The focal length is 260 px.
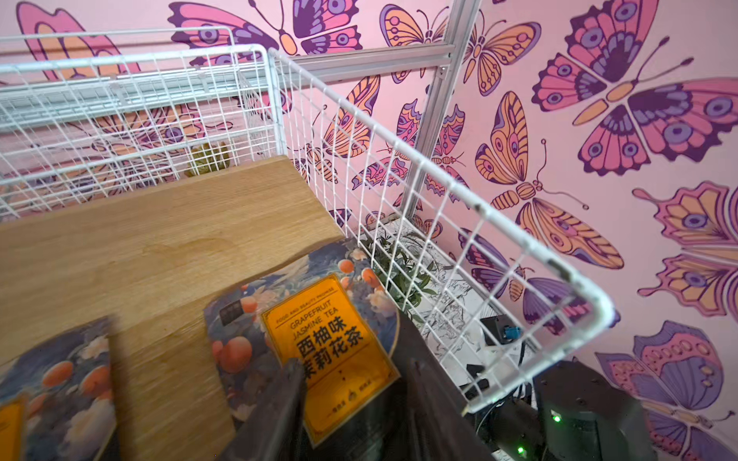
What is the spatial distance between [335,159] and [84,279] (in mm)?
455

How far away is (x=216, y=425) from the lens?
84 millimetres

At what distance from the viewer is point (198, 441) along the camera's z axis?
81mm

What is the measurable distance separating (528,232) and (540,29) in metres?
0.32

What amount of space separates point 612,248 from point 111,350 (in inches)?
23.02

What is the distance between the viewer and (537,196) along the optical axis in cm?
49.5

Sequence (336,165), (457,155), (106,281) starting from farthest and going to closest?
(457,155) → (336,165) → (106,281)

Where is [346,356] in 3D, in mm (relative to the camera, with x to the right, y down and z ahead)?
(-8, 43, 95)

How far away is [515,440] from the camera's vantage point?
0.930ft

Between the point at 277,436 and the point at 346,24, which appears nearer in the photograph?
the point at 277,436

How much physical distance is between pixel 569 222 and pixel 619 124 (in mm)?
153

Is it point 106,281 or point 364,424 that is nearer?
point 364,424

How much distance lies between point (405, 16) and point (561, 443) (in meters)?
0.56

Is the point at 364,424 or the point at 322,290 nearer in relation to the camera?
the point at 364,424

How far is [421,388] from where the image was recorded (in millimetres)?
80

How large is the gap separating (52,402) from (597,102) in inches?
22.58

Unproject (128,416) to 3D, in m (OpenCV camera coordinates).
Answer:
(-0.078, 0.057, 0.082)

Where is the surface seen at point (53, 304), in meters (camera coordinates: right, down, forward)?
(-0.130, 0.029, 0.102)

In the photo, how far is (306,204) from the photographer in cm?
16.1

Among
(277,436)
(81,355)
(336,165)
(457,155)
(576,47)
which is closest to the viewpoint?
(277,436)

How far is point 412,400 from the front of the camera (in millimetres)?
85

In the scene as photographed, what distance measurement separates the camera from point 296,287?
0.12 meters

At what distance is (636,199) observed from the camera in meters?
0.39
